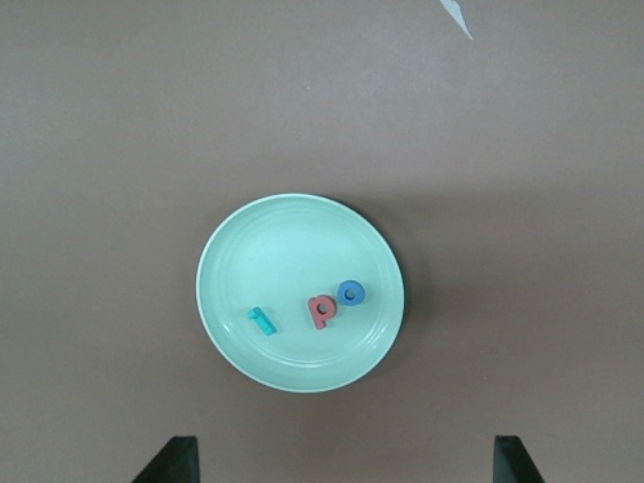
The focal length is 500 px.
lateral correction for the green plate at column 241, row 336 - 12.9 centimeters left
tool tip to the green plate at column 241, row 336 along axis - 33.6 centimeters
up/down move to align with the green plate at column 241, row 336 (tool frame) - 4.7 centimeters down
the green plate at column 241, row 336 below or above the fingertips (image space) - above
